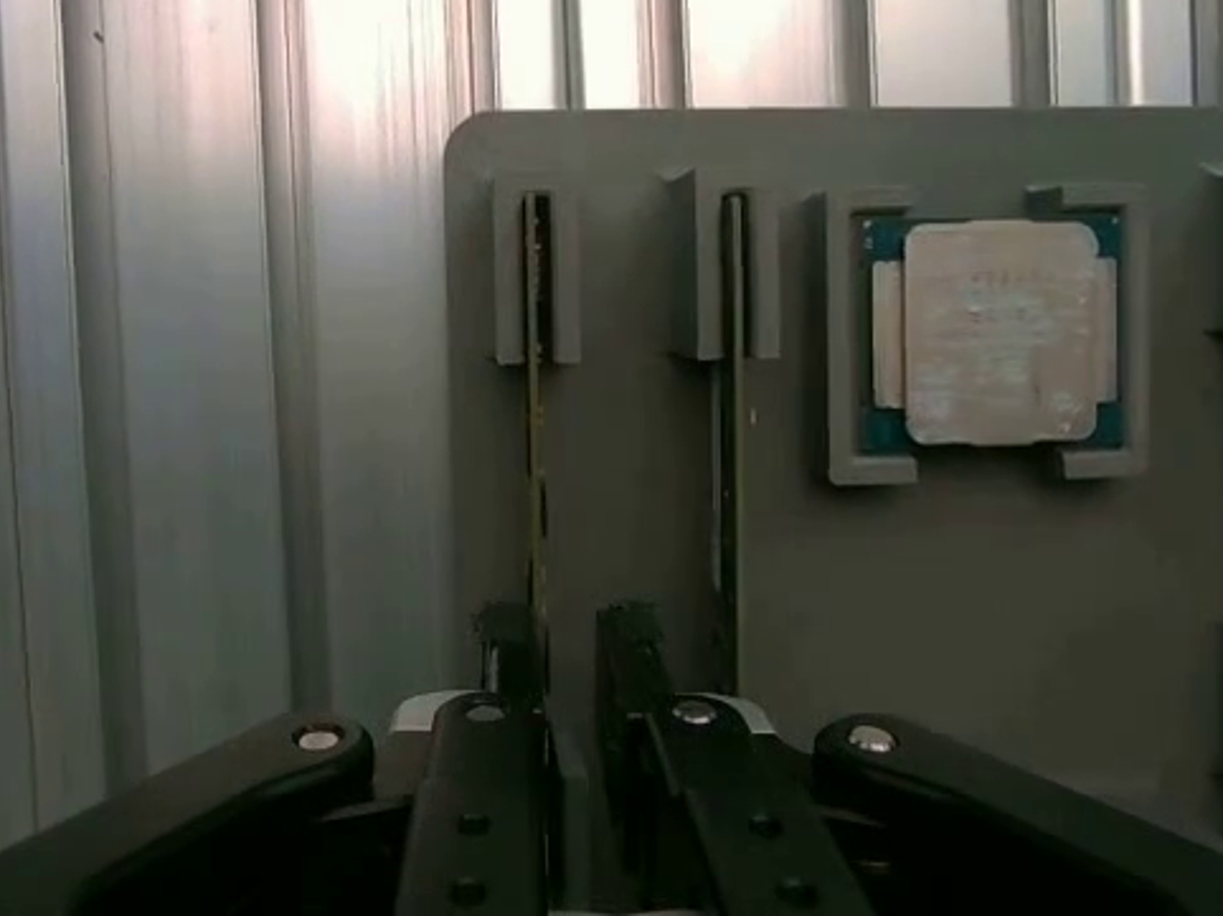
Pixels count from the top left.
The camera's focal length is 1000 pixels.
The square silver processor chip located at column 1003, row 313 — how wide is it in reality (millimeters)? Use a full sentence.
The breadth of the square silver processor chip located at column 1003, row 313 is about 41 millimeters.
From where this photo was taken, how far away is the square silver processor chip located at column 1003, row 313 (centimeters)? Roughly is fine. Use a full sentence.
Measured from the camera, the square silver processor chip located at column 1003, row 313 is 19 centimeters away.
